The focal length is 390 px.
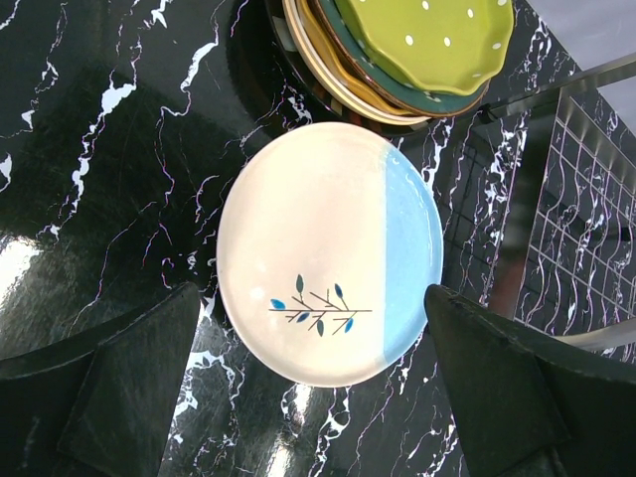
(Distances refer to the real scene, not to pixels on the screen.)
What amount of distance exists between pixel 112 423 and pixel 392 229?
0.281 m

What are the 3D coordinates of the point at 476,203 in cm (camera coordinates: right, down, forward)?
(18.3, -4.6, 45.0)

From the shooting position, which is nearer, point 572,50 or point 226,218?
point 226,218

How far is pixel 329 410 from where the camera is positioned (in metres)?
0.344

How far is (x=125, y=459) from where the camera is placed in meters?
0.091

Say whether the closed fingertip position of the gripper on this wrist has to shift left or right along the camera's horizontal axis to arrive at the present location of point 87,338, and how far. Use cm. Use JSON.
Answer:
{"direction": "left", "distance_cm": 5.2}

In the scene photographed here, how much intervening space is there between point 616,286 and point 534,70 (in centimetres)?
37.1

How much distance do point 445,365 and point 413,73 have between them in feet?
0.790

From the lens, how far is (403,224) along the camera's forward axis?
34.6cm

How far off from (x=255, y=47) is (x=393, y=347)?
0.278 metres

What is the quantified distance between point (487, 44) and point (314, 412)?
0.361 m

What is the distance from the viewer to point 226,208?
262mm

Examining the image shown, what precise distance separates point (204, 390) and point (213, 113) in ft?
0.692

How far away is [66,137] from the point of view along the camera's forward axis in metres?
0.250

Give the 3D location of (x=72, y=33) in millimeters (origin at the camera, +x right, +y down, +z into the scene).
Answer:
(-163, -138, 252)

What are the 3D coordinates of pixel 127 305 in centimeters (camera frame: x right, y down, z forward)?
(-13.2, 4.4, 26.6)

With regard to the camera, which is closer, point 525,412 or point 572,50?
point 525,412

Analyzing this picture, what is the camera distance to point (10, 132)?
23.5cm

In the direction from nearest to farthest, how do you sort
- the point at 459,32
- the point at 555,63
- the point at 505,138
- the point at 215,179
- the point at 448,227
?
the point at 215,179 → the point at 459,32 → the point at 448,227 → the point at 505,138 → the point at 555,63

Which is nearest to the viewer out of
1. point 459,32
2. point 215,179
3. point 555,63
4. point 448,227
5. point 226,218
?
point 226,218

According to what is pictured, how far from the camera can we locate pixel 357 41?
0.896 ft

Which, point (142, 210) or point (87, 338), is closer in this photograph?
point (87, 338)

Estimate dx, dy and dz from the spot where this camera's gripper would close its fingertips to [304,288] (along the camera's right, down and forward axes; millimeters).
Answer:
(-9, 16, 148)

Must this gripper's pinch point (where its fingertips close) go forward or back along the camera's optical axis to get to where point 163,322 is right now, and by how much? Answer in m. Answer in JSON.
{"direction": "back", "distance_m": 0.036}

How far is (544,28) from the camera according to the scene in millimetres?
532

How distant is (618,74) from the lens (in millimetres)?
345

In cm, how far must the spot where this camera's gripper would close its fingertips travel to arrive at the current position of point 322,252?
15.7
